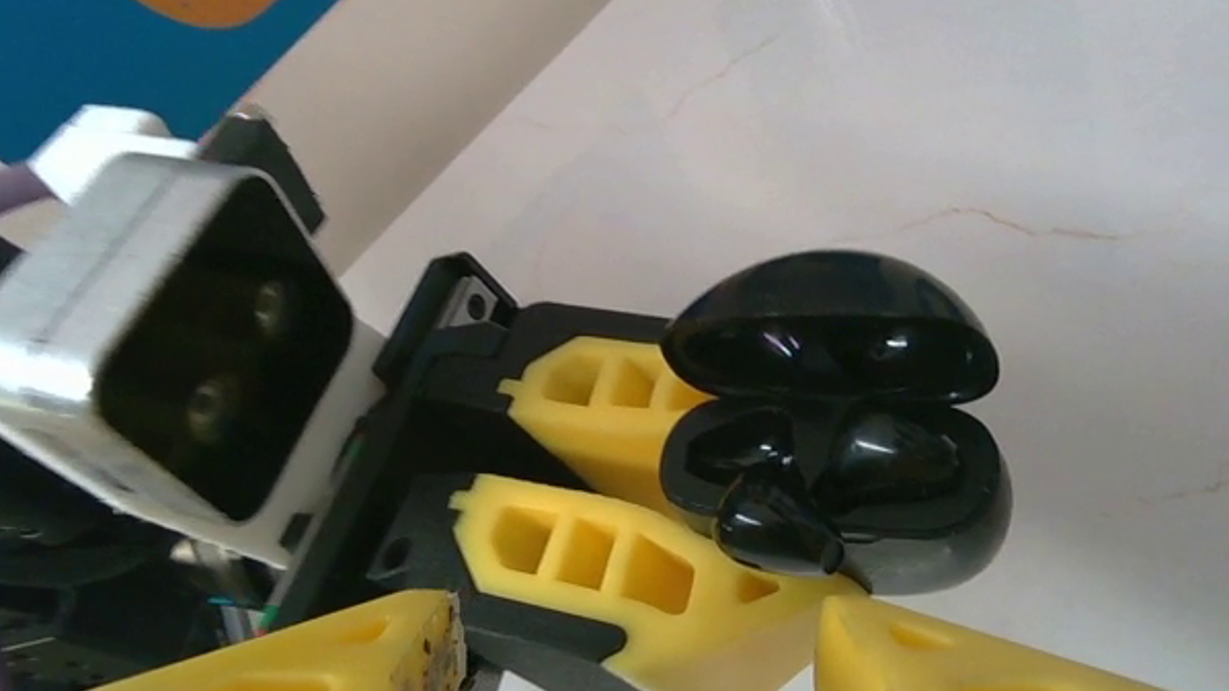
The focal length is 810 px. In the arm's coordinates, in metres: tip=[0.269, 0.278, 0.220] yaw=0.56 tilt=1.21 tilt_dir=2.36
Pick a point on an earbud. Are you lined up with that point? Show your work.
Earbud: at (778, 523)
Going straight down, the gripper lands: below the image
Offset right in the image ≈ 0.015 m
Offset up in the image ≈ 0.016 m
Image right, in the arm's axes = (cos(yaw), sin(yaw)) = (cos(0.56), sin(0.56)) = (0.847, 0.531)
Image up, in the arm's axes = (-sin(yaw), cos(yaw)) = (-0.531, 0.847)
Move = offset right * image right + offset up * image up = 0.015 * (0.847, 0.531) + 0.016 * (-0.531, 0.847) = (0.004, 0.022) m
Goal = tip + move = (0.269, 0.278) + (0.004, 0.022) = (0.273, 0.300) m
Length of the move = sqrt(0.004^2 + 0.022^2) = 0.022 m
Lined up (within 0.02 m)? 0.022 >= 0.02, so no
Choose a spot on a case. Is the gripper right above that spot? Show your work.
Case: at (897, 486)
Going straight down, the gripper lands: below the image
Offset right in the image ≈ 0.030 m
Offset up in the image ≈ 0.018 m
Image right, in the arm's axes = (cos(yaw), sin(yaw)) = (cos(0.56), sin(0.56)) = (0.847, 0.531)
Image up, in the arm's axes = (-sin(yaw), cos(yaw)) = (-0.531, 0.847)
Move = offset right * image right + offset up * image up = 0.030 * (0.847, 0.531) + 0.018 * (-0.531, 0.847) = (0.016, 0.031) m
Goal = tip + move = (0.269, 0.278) + (0.016, 0.031) = (0.285, 0.309) m
Length of the move = sqrt(0.016^2 + 0.031^2) = 0.035 m
Lined up (within 0.02 m)? 0.035 >= 0.02, so no
